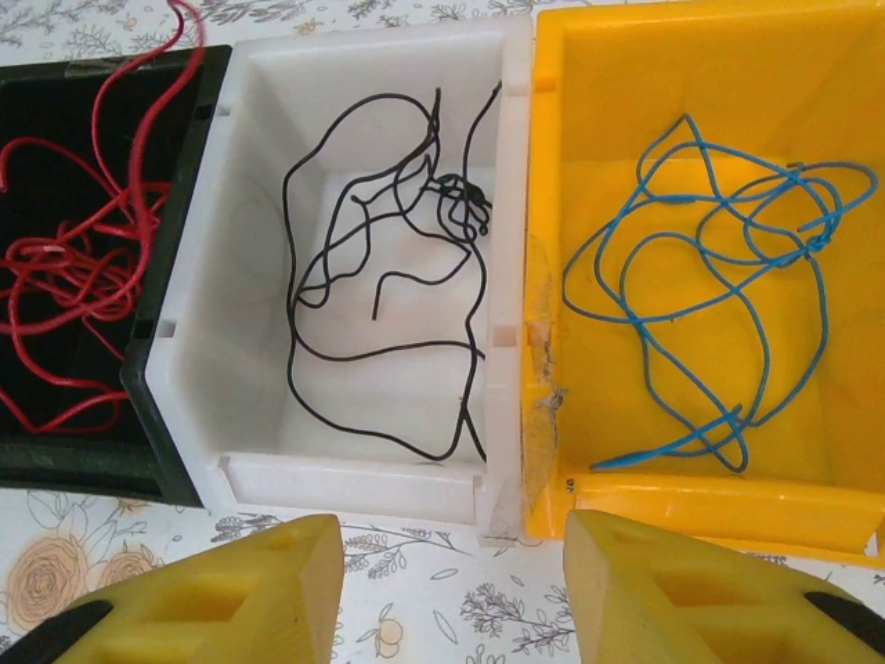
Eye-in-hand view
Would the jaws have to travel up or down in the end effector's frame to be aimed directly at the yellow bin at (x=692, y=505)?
down
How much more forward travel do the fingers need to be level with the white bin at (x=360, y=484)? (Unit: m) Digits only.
0.078
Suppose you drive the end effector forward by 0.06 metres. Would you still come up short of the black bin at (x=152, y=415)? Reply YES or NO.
YES
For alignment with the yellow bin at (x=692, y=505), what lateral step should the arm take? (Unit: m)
right 0.075
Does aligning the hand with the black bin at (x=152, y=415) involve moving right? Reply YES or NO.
NO
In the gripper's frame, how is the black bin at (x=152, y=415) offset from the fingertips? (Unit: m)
left 0.100, down 0.031 and forward 0.084
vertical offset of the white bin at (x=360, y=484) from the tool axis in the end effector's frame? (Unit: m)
down 0.055
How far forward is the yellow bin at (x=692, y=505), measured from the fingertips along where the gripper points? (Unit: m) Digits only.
0.057
